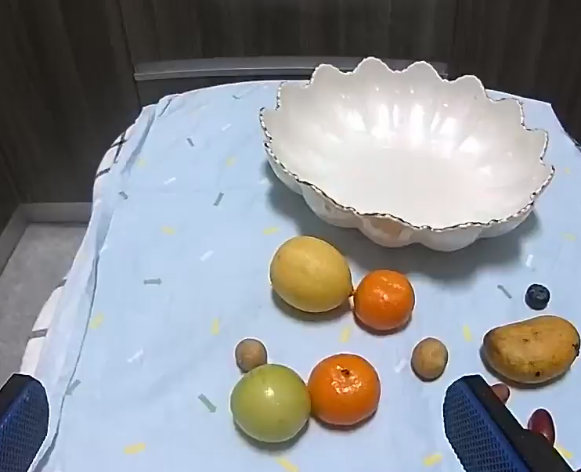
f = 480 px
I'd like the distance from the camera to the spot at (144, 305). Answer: 0.367 m.
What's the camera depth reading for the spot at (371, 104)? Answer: 0.539 m.
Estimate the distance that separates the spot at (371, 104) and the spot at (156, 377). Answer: 0.384 m.
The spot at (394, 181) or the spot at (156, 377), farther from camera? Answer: The spot at (394, 181).
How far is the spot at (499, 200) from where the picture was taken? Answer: 0.442 m.
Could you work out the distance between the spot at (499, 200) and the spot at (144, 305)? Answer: 0.343 m.
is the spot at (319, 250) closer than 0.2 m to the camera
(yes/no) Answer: No.
